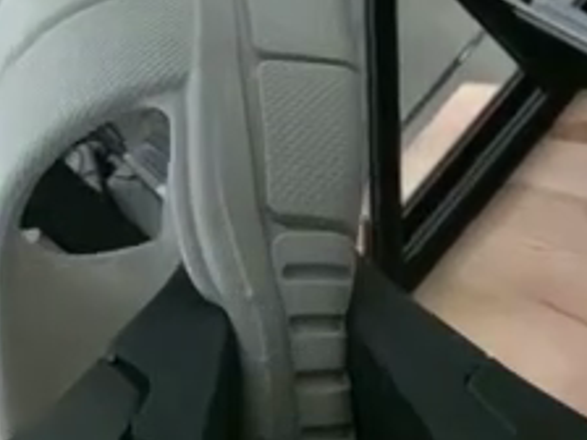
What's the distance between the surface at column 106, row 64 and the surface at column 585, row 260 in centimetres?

54.5

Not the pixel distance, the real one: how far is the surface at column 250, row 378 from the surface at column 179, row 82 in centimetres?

3.4

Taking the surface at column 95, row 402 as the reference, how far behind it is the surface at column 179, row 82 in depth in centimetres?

3.0

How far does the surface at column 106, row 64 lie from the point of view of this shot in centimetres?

9.9

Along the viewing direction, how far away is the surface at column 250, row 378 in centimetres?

8.7

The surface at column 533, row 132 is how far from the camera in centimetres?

75.8

